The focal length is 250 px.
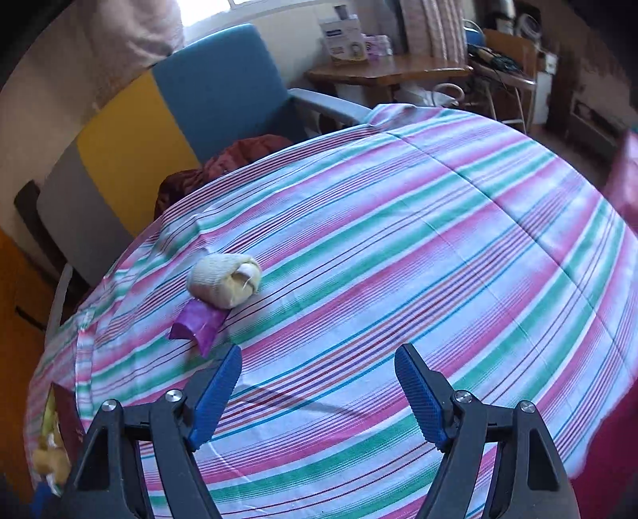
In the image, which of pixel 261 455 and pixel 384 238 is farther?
pixel 384 238

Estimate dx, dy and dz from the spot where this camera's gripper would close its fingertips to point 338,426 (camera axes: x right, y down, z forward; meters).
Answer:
(0.014, 0.071, 0.028)

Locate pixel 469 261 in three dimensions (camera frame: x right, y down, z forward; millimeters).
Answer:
(141, -16, 197)

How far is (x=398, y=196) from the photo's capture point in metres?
0.263

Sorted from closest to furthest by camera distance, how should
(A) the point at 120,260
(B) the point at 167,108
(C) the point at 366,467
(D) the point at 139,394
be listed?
(C) the point at 366,467, (D) the point at 139,394, (A) the point at 120,260, (B) the point at 167,108

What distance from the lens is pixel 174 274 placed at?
289mm

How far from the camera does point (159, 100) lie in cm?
50.0

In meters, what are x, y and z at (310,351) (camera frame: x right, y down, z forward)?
(-0.006, 0.059, 0.197)

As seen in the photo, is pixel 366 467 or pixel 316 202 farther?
pixel 316 202

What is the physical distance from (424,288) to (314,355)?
109 millimetres

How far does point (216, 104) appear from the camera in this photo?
1.924 ft

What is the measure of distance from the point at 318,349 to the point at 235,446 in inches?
4.43

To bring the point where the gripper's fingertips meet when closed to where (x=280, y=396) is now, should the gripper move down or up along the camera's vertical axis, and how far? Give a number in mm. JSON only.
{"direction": "down", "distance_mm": 57}

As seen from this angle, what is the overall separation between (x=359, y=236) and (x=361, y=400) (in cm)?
15.6

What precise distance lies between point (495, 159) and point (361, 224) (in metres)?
0.246

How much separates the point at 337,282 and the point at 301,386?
0.097 metres

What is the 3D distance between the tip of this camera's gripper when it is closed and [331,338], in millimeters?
70

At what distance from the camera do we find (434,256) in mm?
210

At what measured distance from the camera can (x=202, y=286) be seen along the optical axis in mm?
217

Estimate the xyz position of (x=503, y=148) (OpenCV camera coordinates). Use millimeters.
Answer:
(303, -214, 270)

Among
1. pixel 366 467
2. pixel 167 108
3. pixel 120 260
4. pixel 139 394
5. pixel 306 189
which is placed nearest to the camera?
pixel 366 467

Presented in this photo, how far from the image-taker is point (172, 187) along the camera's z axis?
1.593 feet

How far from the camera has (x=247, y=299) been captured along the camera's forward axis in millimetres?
239

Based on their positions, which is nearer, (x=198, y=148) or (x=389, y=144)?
(x=389, y=144)

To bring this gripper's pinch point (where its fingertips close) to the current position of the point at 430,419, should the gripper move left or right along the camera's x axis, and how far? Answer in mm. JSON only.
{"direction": "right", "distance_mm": 38}

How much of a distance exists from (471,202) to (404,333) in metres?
0.176

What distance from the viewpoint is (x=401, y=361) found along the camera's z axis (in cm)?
10.3
